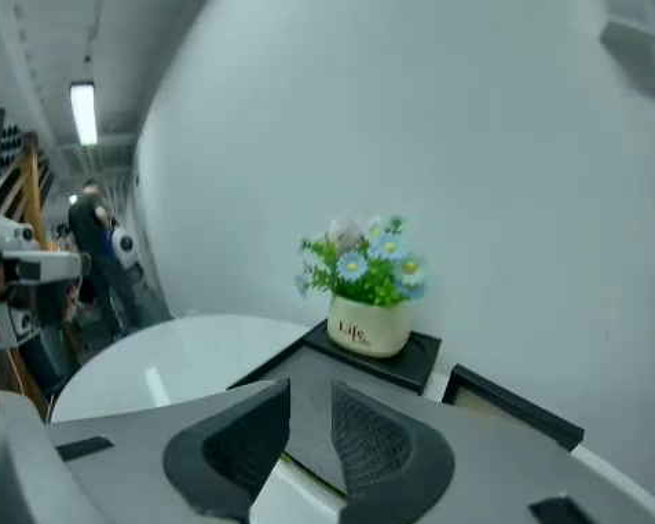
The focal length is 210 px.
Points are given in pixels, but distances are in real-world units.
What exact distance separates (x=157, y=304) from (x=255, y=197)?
2.712 m

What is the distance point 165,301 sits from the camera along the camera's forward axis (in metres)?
1.999

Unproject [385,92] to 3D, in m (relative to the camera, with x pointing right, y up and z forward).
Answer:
(0.099, 0.280, 0.292)

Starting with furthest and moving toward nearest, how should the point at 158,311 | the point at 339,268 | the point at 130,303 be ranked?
the point at 158,311 > the point at 130,303 > the point at 339,268

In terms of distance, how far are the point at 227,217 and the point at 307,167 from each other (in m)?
0.400

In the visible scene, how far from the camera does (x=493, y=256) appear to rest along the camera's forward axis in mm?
259

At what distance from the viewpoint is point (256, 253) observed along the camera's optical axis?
2.016 ft

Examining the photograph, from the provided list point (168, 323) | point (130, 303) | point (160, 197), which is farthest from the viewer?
point (130, 303)

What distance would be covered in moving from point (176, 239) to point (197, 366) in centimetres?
108.2

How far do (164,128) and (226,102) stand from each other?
34.97 inches

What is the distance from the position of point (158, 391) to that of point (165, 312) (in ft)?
8.140

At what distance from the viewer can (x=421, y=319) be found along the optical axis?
0.344 m

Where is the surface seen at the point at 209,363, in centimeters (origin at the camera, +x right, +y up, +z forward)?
(-24.5, -21.1, 36.3)

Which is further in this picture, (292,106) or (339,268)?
(292,106)

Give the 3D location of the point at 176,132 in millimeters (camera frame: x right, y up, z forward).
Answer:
(-780, 709, 861)

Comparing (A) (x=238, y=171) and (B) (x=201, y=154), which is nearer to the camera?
(A) (x=238, y=171)

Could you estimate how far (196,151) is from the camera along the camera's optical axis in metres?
0.748

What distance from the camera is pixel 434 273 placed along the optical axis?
12.50 inches

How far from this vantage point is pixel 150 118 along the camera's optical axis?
3.973ft

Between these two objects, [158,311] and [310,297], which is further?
[158,311]

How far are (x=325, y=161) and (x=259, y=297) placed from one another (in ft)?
1.541

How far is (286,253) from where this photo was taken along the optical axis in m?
0.527

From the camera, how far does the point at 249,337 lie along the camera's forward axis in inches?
18.40
